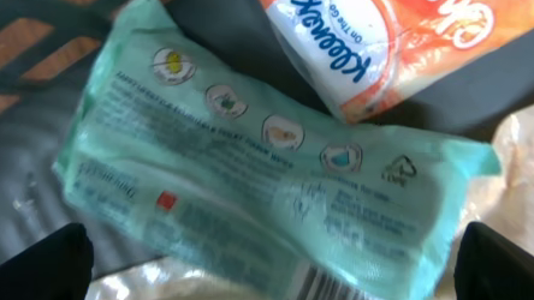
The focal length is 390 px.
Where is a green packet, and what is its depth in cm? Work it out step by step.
Location: (304, 203)
Edge pixels: (83, 95), (446, 258)
Size in the image = √((446 − 83)² + (258 − 95)²) = 398 px
Real size ≈ 11.6 cm
Depth = focal length × real size ÷ size in the image = 390 × 11.6 ÷ 398 = 11.4 cm
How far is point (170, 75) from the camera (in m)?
0.113
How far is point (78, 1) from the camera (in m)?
0.101
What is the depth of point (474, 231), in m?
0.080
